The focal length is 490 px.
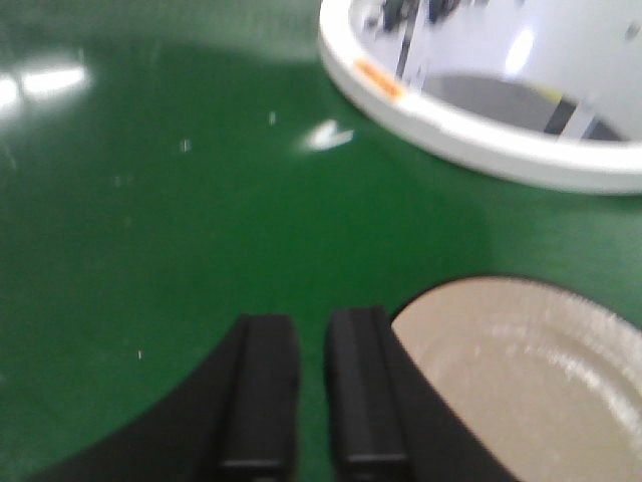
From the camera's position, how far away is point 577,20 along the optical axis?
0.891 metres

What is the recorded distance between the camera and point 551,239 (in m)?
0.464

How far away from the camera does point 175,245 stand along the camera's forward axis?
1.398 ft

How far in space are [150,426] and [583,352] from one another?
1.145 ft

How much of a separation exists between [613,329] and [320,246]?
229mm

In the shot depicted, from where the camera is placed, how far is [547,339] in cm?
35.0

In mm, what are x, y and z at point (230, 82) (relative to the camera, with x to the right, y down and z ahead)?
(-96, -167, 604)

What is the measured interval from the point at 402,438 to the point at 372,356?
0.022m

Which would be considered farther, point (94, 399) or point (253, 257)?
point (253, 257)

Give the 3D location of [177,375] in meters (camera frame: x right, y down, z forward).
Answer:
(-0.092, 0.109, 0.348)

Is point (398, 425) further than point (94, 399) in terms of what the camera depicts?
No

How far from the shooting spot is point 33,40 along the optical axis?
0.639m

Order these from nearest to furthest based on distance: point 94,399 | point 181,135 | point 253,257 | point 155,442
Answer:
1. point 155,442
2. point 94,399
3. point 253,257
4. point 181,135

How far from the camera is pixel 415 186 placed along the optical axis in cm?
50.1

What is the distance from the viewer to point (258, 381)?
91mm

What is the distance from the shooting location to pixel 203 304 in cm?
38.8

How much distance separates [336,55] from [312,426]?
0.410m

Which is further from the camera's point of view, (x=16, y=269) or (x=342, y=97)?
(x=342, y=97)

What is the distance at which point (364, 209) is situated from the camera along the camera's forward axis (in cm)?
47.3

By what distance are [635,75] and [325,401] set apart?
2.651ft

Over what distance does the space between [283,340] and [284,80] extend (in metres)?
0.555

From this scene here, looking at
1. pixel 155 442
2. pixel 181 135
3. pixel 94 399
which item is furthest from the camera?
pixel 181 135

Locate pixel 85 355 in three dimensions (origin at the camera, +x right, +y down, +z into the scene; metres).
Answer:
(-0.158, 0.096, 0.352)
